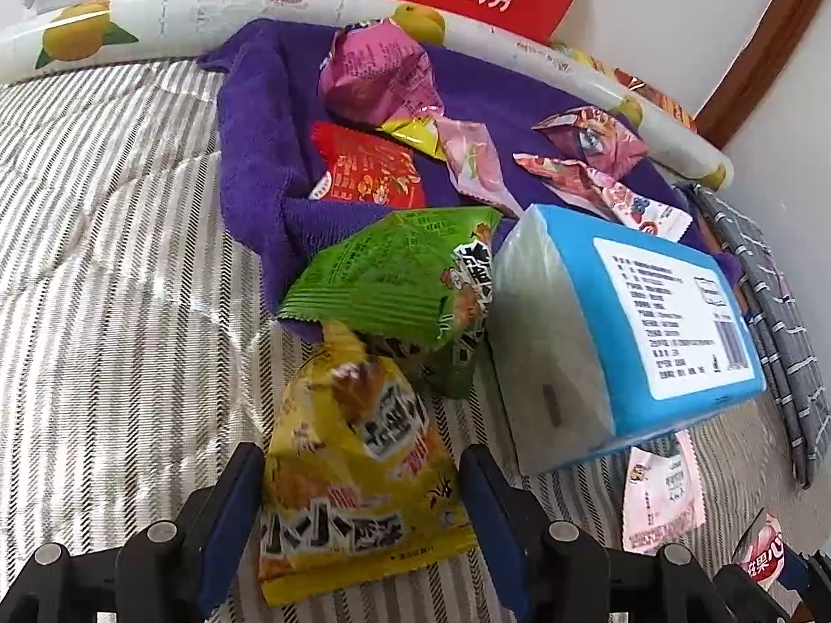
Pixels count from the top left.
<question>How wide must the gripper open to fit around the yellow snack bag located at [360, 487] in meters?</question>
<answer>0.048 m</answer>
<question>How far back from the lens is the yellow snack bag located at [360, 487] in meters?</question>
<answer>0.102 m</answer>
